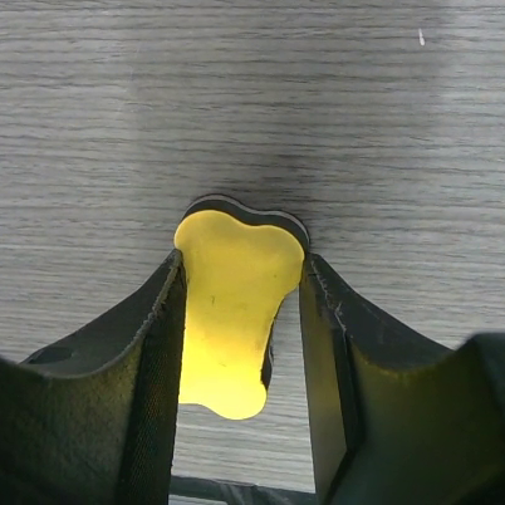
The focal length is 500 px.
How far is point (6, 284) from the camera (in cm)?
17.6
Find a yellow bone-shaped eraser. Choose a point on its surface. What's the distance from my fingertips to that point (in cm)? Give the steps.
Where the fingertips would meet: pixel (248, 266), depth ≈ 14.9 cm
Yellow bone-shaped eraser: pixel (243, 253), depth ≈ 13.8 cm
Ahead = object depth − fingertip depth = 13.8 − 14.9 = -1.1 cm
Right of the fingertips ≈ -0.1 cm
Down from the fingertips ≈ -0.5 cm
Distance = √(ahead² + right² + down²) = √((-1.1)² + (-0.1)² + (-0.5)²) = 1.2 cm
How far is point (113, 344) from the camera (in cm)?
8.3
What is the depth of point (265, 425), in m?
0.185
